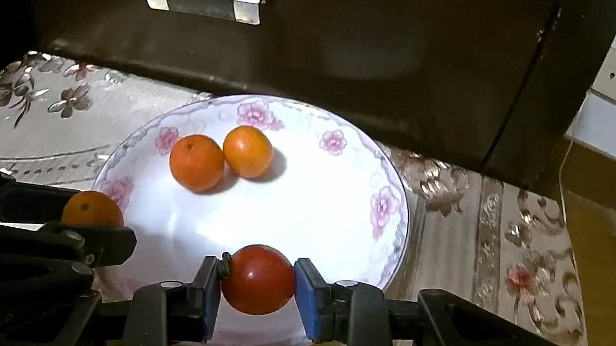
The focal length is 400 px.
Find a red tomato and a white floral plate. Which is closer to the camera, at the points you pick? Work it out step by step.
Red tomato: at (260, 283), depth ≈ 12.7 cm
White floral plate: at (329, 203), depth ≈ 24.2 cm
Comparison: 12.7 < 24.2
Closer to the camera: red tomato
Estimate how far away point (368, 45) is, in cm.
24.4
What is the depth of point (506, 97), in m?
0.22
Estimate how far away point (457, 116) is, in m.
0.25
